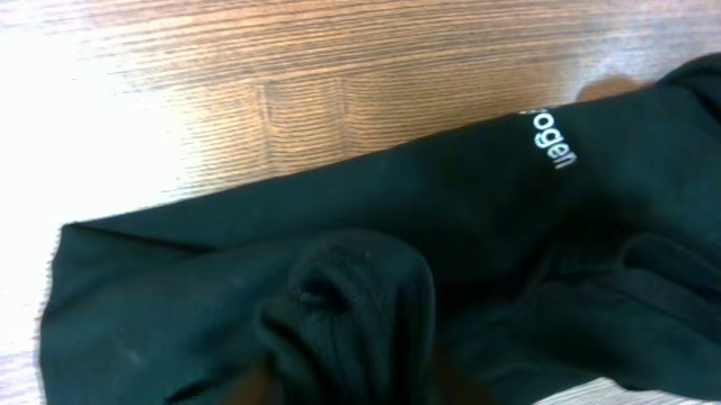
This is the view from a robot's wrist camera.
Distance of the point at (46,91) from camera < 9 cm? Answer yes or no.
No.

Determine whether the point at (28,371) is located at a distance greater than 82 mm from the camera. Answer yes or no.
Yes.

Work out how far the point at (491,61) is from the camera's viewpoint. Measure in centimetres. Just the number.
18.9

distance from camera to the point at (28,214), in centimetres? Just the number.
15.3

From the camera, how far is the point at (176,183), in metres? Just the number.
0.164

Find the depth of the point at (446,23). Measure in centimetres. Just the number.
18.2

